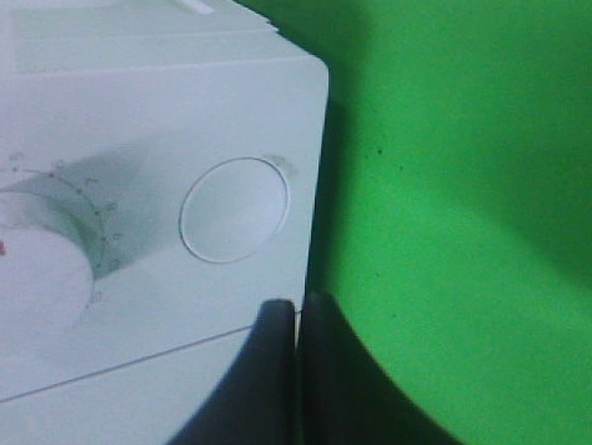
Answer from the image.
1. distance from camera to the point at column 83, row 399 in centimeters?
19.0 cm
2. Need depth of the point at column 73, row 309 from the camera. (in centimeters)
15.3 cm
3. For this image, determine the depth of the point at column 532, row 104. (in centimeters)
13.5 cm
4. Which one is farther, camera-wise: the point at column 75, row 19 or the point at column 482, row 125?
the point at column 75, row 19
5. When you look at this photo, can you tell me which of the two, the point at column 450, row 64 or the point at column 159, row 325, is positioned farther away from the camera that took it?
the point at column 159, row 325
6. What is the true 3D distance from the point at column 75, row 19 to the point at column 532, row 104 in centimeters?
12.6 cm
